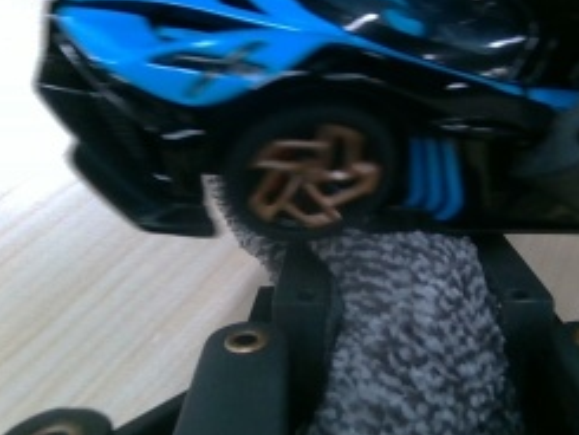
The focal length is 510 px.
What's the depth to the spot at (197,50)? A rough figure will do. 7 cm.
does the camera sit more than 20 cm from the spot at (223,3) no
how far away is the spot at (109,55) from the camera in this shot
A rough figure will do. 7 cm.
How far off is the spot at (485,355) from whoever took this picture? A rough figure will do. Close to 7 cm.
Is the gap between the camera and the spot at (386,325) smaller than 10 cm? yes
